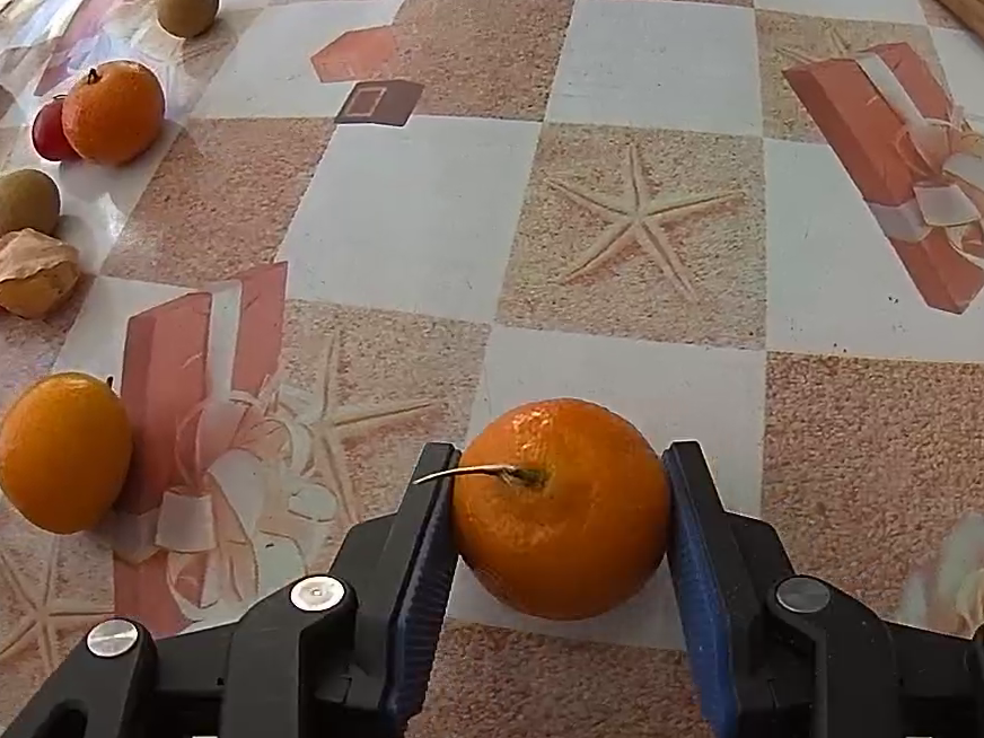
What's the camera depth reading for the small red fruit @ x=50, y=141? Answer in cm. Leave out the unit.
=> 19.8
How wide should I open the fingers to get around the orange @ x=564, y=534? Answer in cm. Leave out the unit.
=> 3.2
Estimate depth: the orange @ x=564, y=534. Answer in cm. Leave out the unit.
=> 9.5
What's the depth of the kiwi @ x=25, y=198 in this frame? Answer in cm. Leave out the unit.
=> 17.5
